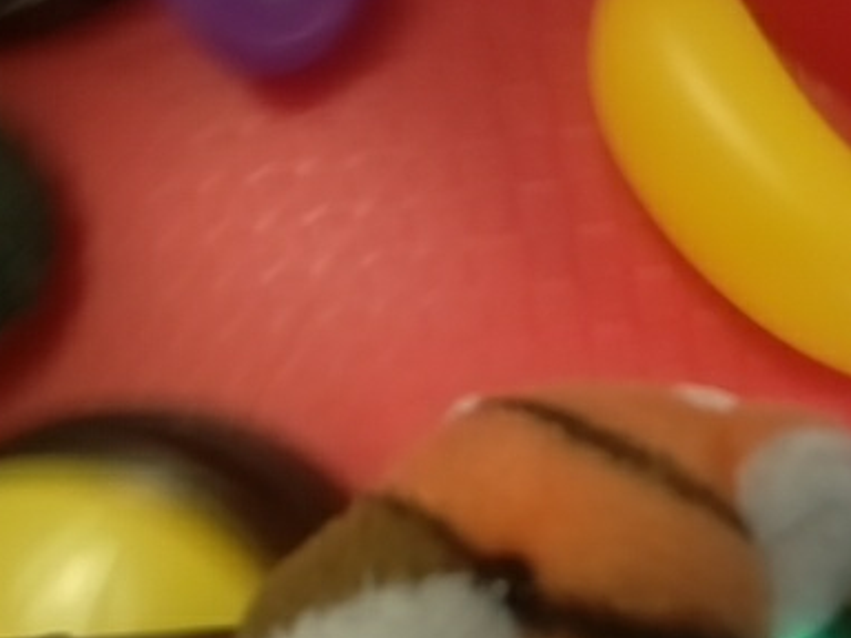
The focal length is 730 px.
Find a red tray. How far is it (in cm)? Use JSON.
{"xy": [340, 249], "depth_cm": 11.7}
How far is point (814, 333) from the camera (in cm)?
10.7
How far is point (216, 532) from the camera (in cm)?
8.9
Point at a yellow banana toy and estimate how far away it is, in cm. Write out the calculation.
Pixel: (843, 264)
Endpoints: (718, 289), (850, 148)
Span in pixels = √((850 − 718)² + (289 − 148)²) = 193 px
Real span ≈ 2.7 cm
Distance from the camera = focal length × real span / span in pixels = 730 × 2.7 / 193 = 10.2 cm
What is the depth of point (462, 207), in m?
0.117
